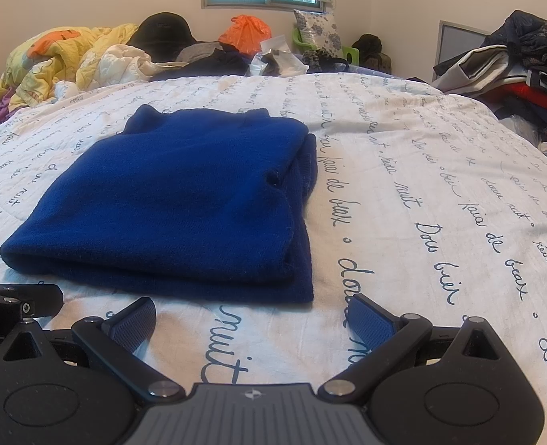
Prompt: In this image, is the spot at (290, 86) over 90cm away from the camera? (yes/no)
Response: No

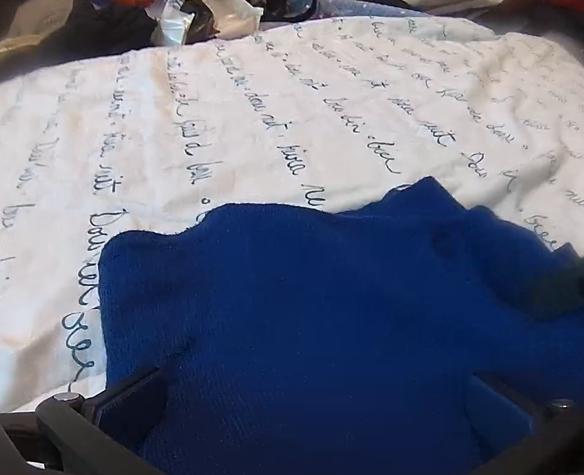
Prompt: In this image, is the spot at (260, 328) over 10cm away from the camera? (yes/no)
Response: Yes

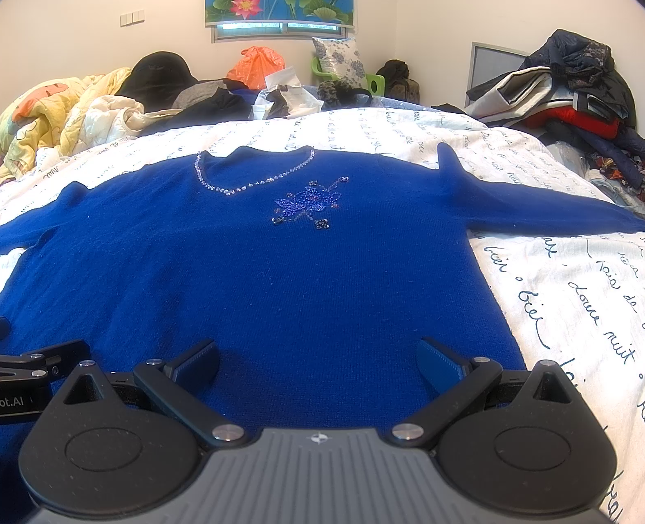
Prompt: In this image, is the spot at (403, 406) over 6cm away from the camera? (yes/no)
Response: Yes

